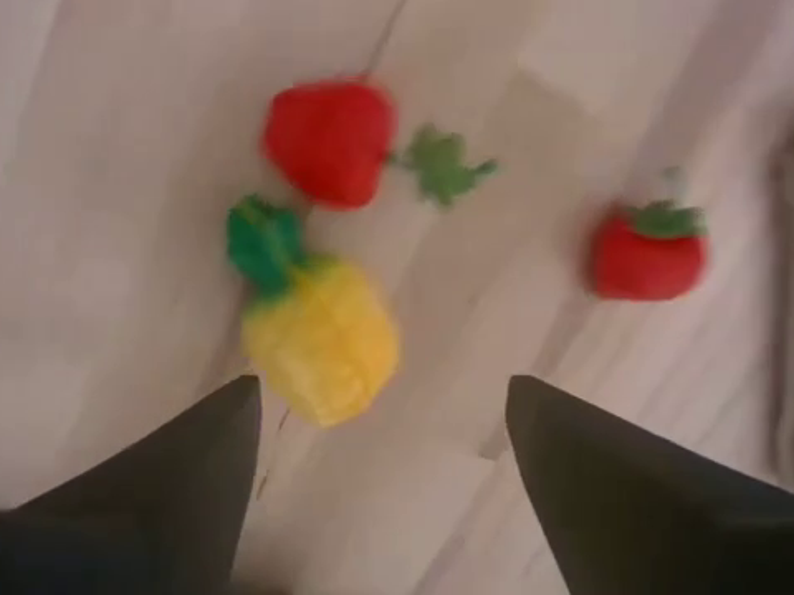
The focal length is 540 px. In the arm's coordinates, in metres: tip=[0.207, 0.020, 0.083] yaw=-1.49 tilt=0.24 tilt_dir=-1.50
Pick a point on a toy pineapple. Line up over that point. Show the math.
Toy pineapple: at (318, 324)
Going straight down, the gripper lands at: (326, 286)
Error right in the picture ≈ -0.004 m
Error up in the picture ≈ -0.010 m
Picture right, in the arm's axes = (cos(yaw), sin(yaw)) = (cos(-1.49), sin(-1.49)) = (0.081, -0.997)
Picture up, in the arm's axes = (-sin(yaw), cos(yaw)) = (0.997, 0.081)
Move = error right * picture right + error up * picture up = -0.004 * (0.081, -0.997) + (-0.010) * (0.997, 0.081) = (-0.010, 0.003) m
Goal = tip + move = (0.207, 0.020) + (-0.010, 0.003) = (0.197, 0.023) m
Distance to move = sqrt((-0.010)^2 + 0.003^2) = 0.010 m
Lined up before moving (within 0.02 m)? 0.010 < 0.02, so yes
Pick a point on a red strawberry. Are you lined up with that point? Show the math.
Red strawberry: at (333, 116)
Going straight down, the gripper lands at: (326, 286)
Error right in the picture ≈ 0.004 m
Error up in the picture ≈ 0.051 m
Picture right, in the arm's axes = (cos(yaw), sin(yaw)) = (cos(-1.49), sin(-1.49)) = (0.081, -0.997)
Picture up, in the arm's axes = (-sin(yaw), cos(yaw)) = (0.997, 0.081)
Move = error right * picture right + error up * picture up = 0.004 * (0.081, -0.997) + 0.051 * (0.997, 0.081) = (0.051, 0.000) m
Goal = tip + move = (0.207, 0.020) + (0.051, 0.000) = (0.258, 0.020) m
Distance to move = sqrt(0.051^2 + 0.000^2) = 0.051 m
Lined up (within 0.02 m)? 0.051 >= 0.02, so no
